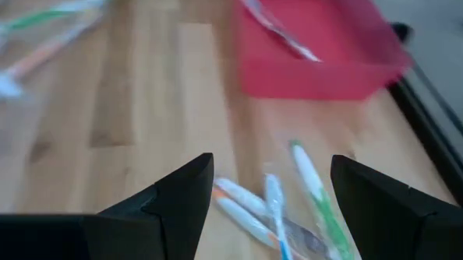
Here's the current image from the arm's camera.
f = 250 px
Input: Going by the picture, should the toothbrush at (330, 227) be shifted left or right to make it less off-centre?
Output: left
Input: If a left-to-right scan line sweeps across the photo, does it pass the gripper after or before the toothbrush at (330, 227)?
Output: before
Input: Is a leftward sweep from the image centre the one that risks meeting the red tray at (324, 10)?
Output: no
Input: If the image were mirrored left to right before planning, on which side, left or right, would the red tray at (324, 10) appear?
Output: left
